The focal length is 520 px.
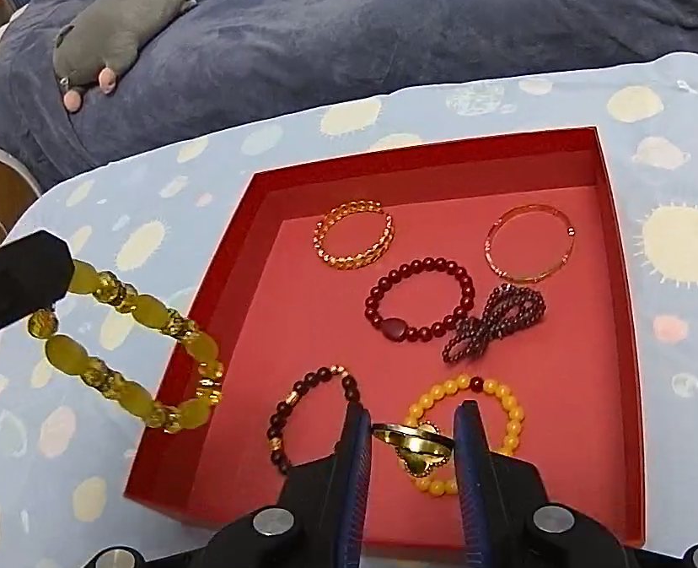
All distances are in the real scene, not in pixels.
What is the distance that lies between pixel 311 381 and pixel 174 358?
8.0cm

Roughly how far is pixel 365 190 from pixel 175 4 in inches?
44.99

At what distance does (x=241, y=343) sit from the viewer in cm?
34.1

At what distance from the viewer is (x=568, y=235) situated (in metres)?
0.297

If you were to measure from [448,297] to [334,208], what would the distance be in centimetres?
12.3

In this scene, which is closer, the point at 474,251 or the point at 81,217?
the point at 474,251

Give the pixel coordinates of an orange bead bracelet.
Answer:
[508,410]

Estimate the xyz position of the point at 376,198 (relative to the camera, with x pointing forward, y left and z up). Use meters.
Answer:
(0.366, -0.019, 0.060)

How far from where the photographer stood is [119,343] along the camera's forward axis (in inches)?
15.56

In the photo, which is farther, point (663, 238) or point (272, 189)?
point (272, 189)

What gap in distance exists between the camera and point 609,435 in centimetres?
21.4

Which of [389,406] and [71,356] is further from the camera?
[389,406]

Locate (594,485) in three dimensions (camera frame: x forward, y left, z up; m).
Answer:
(0.202, -0.108, -0.091)

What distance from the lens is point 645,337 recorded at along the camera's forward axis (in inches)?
9.35

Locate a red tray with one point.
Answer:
(209, 317)

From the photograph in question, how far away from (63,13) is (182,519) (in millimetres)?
1449

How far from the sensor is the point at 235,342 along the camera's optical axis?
340mm

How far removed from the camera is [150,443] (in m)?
0.259

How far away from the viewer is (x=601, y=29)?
2.267 feet

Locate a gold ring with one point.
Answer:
(416, 452)
